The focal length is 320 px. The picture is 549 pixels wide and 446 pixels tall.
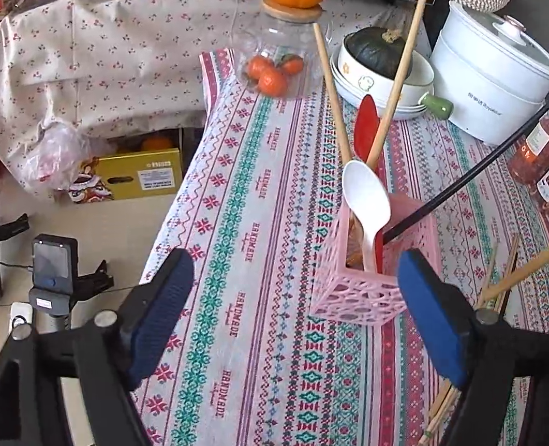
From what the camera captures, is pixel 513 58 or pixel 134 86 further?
pixel 134 86

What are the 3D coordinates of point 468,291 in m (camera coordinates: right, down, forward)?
(0.208, 0.083, 0.297)

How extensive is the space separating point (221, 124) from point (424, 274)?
1.089 ft

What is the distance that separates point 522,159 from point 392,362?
388 mm

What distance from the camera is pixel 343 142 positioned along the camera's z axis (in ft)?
0.636

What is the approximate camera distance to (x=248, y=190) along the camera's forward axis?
0.328m

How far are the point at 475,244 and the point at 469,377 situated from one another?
1.112 ft

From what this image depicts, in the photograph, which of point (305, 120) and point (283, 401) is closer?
point (283, 401)

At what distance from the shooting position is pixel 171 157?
584 mm

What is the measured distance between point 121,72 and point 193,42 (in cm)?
13.8

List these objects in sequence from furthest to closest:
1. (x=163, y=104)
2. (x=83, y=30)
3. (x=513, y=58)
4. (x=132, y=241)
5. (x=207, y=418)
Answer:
1. (x=132, y=241)
2. (x=163, y=104)
3. (x=83, y=30)
4. (x=513, y=58)
5. (x=207, y=418)

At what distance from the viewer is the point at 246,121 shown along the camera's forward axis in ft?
1.255

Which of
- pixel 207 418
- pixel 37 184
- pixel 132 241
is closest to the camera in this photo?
pixel 207 418

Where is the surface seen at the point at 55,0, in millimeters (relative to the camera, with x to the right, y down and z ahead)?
(-374, -339, 331)

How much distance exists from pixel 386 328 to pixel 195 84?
0.517 meters

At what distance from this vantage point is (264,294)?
275 millimetres

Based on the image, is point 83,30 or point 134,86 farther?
point 134,86

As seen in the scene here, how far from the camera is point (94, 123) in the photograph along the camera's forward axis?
1.578ft

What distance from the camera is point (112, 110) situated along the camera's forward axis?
0.493m

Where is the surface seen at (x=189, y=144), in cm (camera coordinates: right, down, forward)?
(-18.6, -16.4, 65.3)

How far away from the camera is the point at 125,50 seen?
1.423 ft

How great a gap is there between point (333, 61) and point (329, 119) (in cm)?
9.7

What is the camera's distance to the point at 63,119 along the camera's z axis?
1.478 feet
